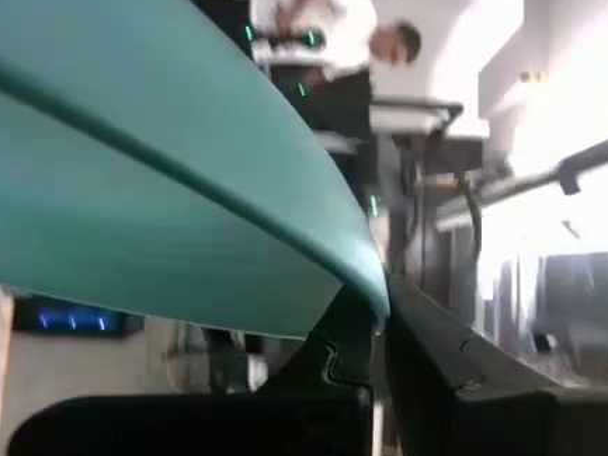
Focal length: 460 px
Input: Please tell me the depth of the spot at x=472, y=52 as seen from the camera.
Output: Approx. 10.8 feet
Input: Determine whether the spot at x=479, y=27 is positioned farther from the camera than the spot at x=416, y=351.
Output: Yep
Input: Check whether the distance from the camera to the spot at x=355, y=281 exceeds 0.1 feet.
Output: Yep
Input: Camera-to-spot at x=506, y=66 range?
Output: Approx. 11.0 feet
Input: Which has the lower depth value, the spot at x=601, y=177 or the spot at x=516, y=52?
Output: The spot at x=601, y=177
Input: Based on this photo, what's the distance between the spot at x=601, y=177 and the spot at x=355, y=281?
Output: Approx. 6.7 feet
